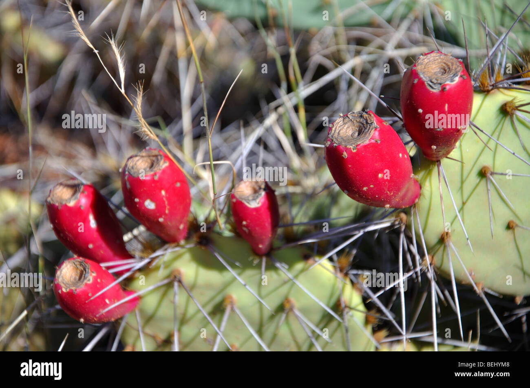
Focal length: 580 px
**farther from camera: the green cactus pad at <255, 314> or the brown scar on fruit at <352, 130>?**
green cactus pad

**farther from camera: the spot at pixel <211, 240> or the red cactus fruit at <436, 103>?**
spot at pixel <211, 240>

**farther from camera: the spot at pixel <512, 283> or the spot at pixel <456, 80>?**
spot at pixel <512, 283>

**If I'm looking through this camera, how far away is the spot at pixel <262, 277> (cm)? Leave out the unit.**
28.6

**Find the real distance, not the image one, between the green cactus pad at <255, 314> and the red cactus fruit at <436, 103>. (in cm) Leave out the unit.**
14.0

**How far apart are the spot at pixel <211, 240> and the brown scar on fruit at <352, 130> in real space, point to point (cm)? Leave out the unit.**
10.3

